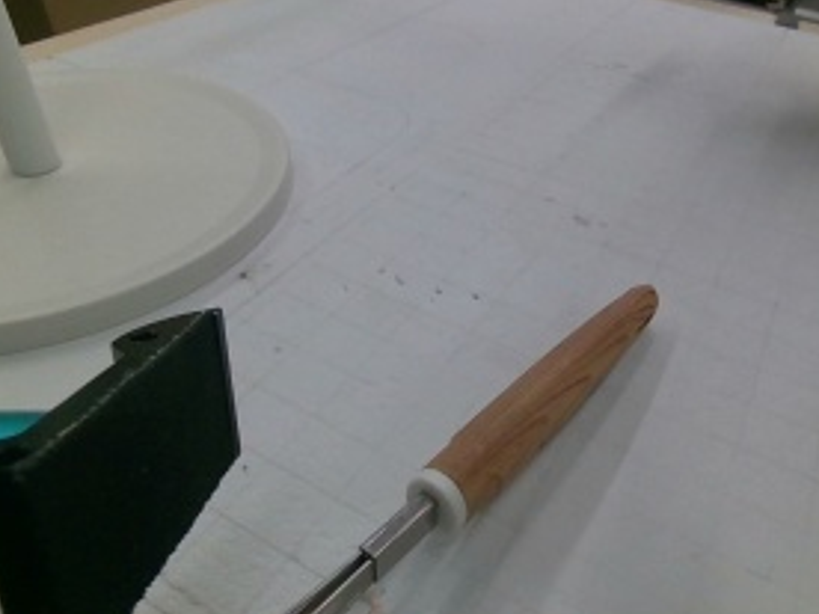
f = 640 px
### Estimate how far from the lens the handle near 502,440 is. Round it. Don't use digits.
Sixteen centimetres.

